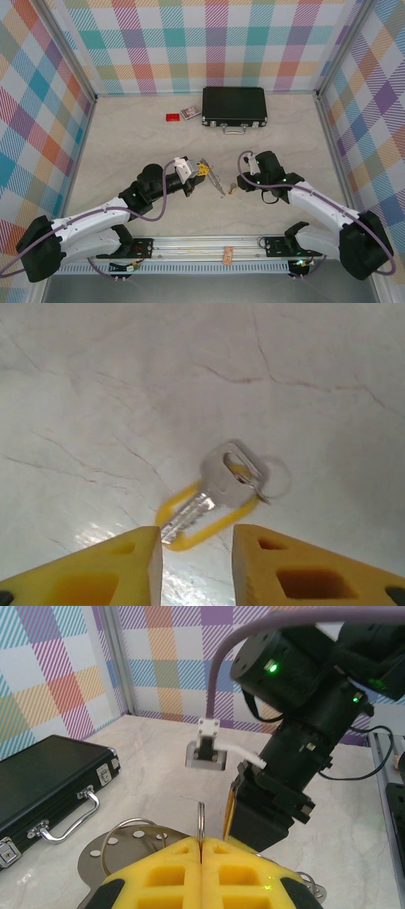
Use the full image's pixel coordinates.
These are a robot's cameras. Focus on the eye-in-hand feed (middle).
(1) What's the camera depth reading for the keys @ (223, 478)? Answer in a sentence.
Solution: Relative to the camera, the keys @ (223, 478) sits at a depth of 169 millimetres.
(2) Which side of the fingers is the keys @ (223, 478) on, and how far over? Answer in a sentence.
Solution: The arm's lateral step to align the jaws with the keys @ (223, 478) is 12 millimetres to the right.
